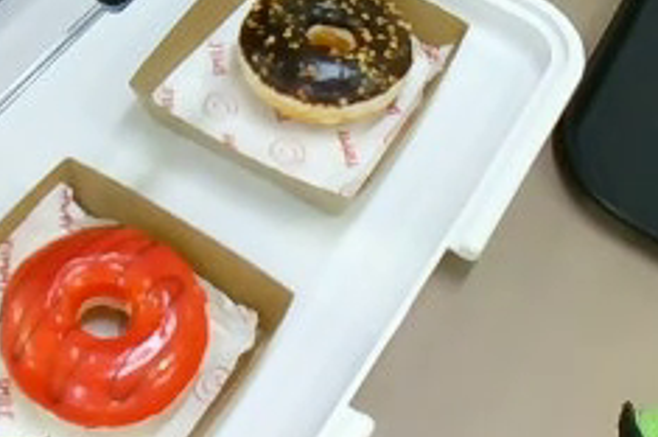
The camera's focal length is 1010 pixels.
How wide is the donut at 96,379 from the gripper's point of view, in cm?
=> 8.9 centimetres
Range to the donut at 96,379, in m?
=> 0.406 metres
